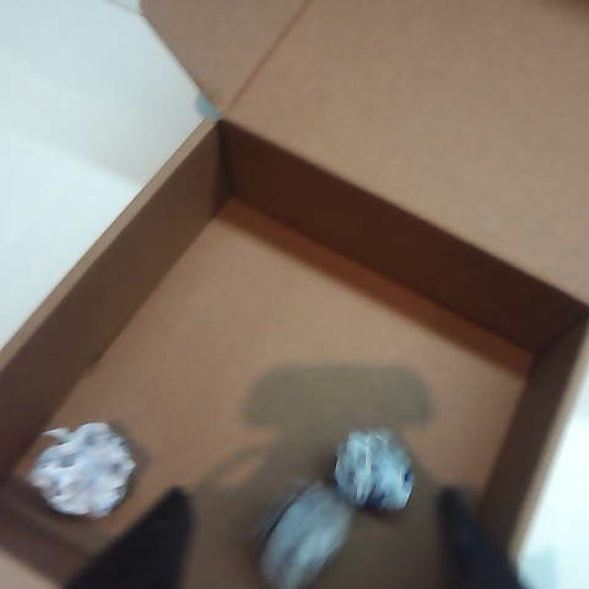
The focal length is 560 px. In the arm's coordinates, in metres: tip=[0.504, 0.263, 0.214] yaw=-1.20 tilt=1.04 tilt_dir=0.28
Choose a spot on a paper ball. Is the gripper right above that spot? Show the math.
Paper ball: at (81, 475)
Going straight down, the gripper lands at: (295, 550)
Offset right in the image ~ -0.087 m
Offset up in the image ~ 0.025 m
Image right, in the arm's axes = (cos(yaw), sin(yaw)) = (cos(-1.20), sin(-1.20)) = (0.362, -0.932)
Image up, in the arm's axes = (-sin(yaw), cos(yaw)) = (0.932, 0.362)
Move = offset right * image right + offset up * image up = -0.087 * (0.362, -0.932) + 0.025 * (0.932, 0.362) = (-0.008, 0.090) m
New position = tip + move = (0.504, 0.263) + (-0.008, 0.090) = (0.496, 0.353) m
Distance to move = sqrt((-0.008)**2 + 0.090**2) = 0.090 m
Lined up (within 0.02 m)? 0.090 >= 0.02, so no
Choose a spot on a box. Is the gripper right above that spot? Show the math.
Box: at (457, 177)
Going straight down, the gripper lands at: (295, 550)
Offset right in the image ~ 0.061 m
Offset up in the image ~ 0.160 m
Image right, in the arm's axes = (cos(yaw), sin(yaw)) = (cos(-1.20), sin(-1.20)) = (0.362, -0.932)
Image up, in the arm's axes = (-sin(yaw), cos(yaw)) = (0.932, 0.362)
Move = offset right * image right + offset up * image up = 0.061 * (0.362, -0.932) + 0.160 * (0.932, 0.362) = (0.171, 0.001) m
New position = tip + move = (0.504, 0.263) + (0.171, 0.001) = (0.675, 0.264) m
Distance to move = sqrt(0.171**2 + 0.001**2) = 0.171 m
Lined up (within 0.02 m)? 0.171 >= 0.02, so no
